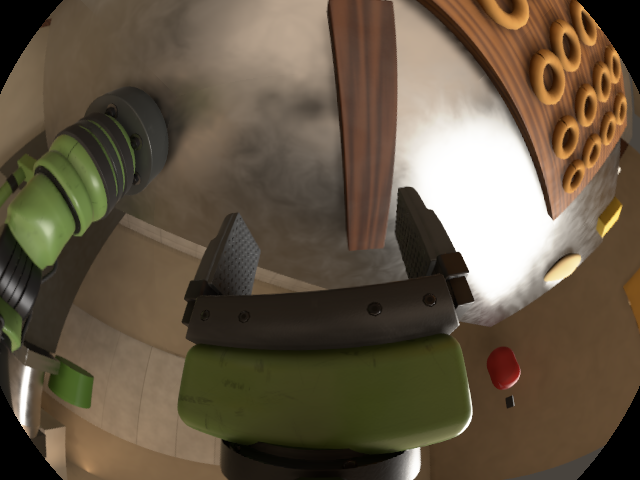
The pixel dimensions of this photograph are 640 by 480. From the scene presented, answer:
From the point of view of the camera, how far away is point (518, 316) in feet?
5.046

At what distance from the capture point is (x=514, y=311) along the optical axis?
2.890 ft

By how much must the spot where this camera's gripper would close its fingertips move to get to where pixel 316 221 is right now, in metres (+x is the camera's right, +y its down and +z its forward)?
(-0.006, -0.021, 0.233)

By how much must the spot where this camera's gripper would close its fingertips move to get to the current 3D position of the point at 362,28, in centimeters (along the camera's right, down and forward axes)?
(3.8, -18.0, -1.1)

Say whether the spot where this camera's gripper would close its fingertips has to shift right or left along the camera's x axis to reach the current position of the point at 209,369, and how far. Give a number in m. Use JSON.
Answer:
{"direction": "left", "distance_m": 0.036}

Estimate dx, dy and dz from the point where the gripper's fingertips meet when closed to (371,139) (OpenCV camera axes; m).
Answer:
(0.056, -0.098, 0.077)

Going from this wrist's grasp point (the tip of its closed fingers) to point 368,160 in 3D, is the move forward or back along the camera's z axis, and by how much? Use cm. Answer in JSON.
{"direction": "forward", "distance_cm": 9.6}

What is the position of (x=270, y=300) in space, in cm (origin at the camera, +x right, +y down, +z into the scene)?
(-1.7, 2.1, 6.9)

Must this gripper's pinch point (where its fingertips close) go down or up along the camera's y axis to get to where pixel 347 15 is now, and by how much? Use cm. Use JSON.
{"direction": "up", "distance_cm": 18.9}

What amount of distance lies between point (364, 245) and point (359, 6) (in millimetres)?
319

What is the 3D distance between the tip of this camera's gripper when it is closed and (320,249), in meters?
0.288

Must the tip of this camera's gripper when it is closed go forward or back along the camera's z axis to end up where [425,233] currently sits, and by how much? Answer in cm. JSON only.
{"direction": "back", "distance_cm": 4.6}

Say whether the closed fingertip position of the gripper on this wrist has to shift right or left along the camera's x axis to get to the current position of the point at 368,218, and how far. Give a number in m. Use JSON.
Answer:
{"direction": "right", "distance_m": 0.068}

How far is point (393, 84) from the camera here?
161 millimetres

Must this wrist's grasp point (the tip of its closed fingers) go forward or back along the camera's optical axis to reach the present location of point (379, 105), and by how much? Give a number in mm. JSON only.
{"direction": "forward", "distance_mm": 48}

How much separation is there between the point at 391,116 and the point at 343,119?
0.168ft

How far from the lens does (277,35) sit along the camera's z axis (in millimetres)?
154

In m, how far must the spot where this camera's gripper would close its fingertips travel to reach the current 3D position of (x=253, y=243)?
0.048

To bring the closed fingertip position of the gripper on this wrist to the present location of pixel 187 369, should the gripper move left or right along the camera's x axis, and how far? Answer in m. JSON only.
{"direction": "left", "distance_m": 0.046}
